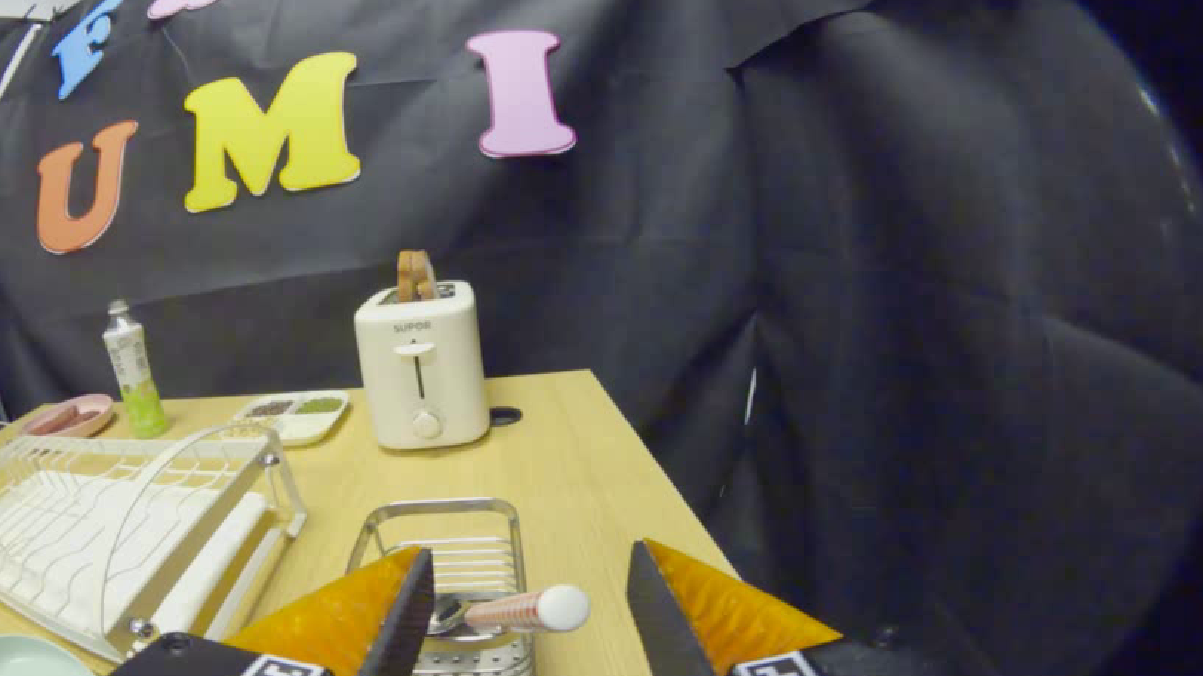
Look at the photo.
If the arms must not cross, with one working from the image's left and the other from its right, which object goes to the left arm, the green bottle at pixel column 134, row 372 or the cream toaster?
A. the green bottle
B. the cream toaster
A
After swapping the cream toaster with the green bottle at pixel column 134, row 372, is the cream toaster on the left or right side of the green bottle at pixel column 134, row 372, as seen by the camera?
A. left
B. right
A
